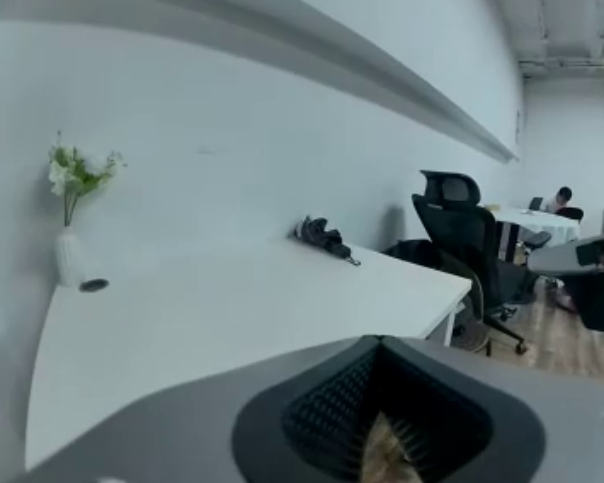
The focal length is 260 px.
1. How far is pixel (291, 255) from where the picture was taken (inches)? Roughly is fine.
29 in
2. How far is pixel (249, 225) from where the picture was taken (inches)? Roughly is fine.
32 in
3. How far is pixel (300, 213) from where the picture was taken (inches)? Roughly is fine.
36 in
4. How far is pixel (414, 94) from where the picture was taken (inches)? Roughly is fine.
46 in
5. How far is pixel (579, 155) from where the picture was taken (inches)? Roughly is fine.
92 in
6. How far is pixel (558, 102) from where the picture was taken (inches)? Roughly is fine.
95 in
7. Tell me how far into the scene pixel (487, 101) sits, measured from the camera. Use inches. Roughly is fine.
62 in
